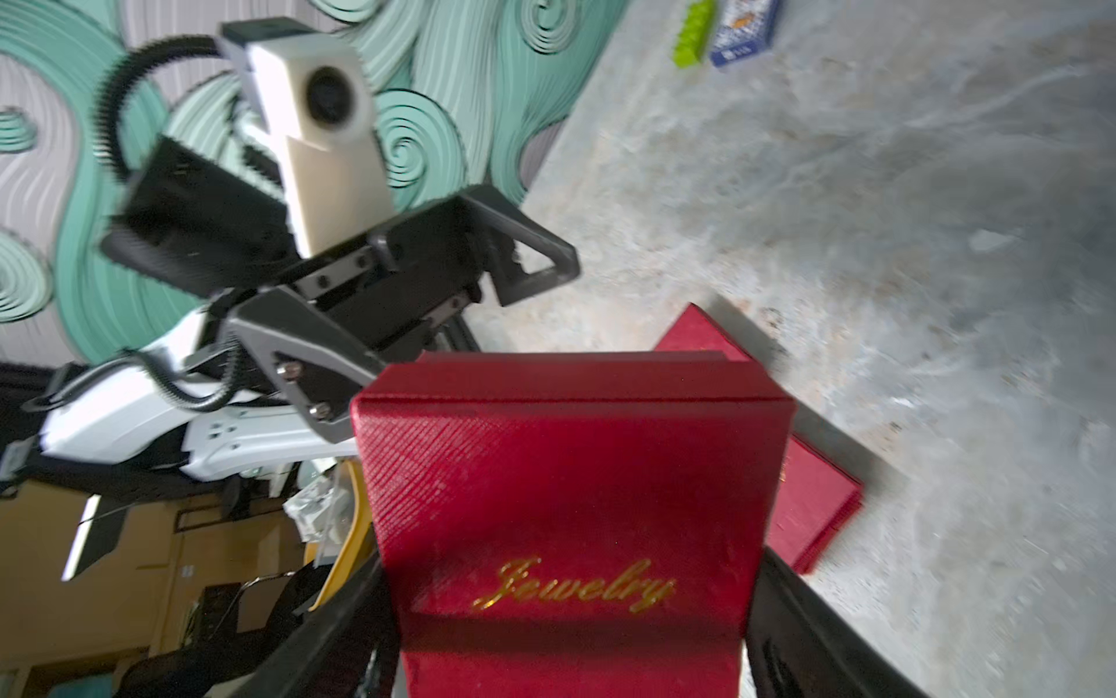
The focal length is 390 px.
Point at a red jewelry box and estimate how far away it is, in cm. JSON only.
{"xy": [575, 481], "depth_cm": 6.6}
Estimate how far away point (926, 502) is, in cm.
25.0
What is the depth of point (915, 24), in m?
0.324
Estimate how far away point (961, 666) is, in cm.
22.3
